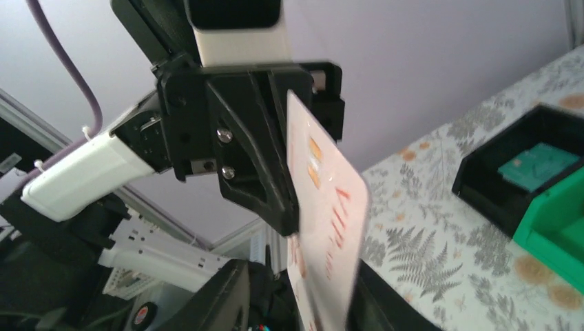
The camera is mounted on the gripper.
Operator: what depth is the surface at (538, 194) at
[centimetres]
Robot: 36.4
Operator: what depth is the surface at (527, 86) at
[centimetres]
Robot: 58.6
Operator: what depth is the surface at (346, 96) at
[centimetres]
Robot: 63.9
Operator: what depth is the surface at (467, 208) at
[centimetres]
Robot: 49.2
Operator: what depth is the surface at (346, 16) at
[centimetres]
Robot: 54.9
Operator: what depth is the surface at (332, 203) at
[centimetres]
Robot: 7.1
